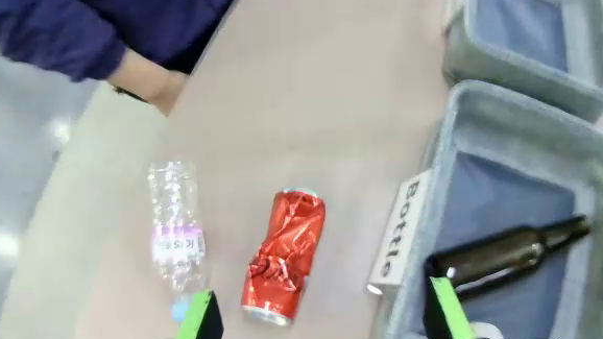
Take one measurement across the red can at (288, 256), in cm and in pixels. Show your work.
Real size ≈ 5.4 cm
Edges: (259, 247), (312, 264)
Size in pixels = sqrt((312 - 259)^2 + (264 - 247)^2) = 56 px
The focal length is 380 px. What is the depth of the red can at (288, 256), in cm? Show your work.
Distance from the camera = focal length * real size / size in pixels = 380 * 5.4 / 56 = 36.6 cm
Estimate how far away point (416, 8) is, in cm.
47.0
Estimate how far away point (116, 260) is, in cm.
42.4
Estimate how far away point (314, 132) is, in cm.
43.0
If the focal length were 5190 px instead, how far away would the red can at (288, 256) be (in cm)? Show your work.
Distance from the camera = focal length * real size / size in pixels = 5190 * 5.4 / 56 = 500.5 cm
